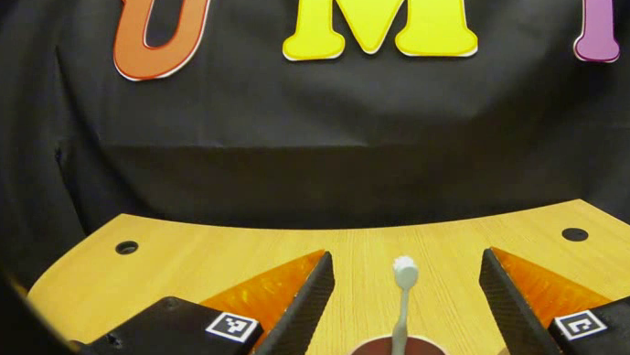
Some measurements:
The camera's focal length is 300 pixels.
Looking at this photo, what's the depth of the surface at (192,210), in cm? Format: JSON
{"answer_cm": 56.8}
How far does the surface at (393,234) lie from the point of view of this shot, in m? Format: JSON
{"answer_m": 0.477}
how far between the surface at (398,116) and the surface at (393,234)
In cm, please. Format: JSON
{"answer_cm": 22.5}
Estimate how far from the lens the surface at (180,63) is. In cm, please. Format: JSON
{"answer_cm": 47.5}
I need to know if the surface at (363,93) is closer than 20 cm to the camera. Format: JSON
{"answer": false}
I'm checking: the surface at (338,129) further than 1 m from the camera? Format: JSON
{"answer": false}
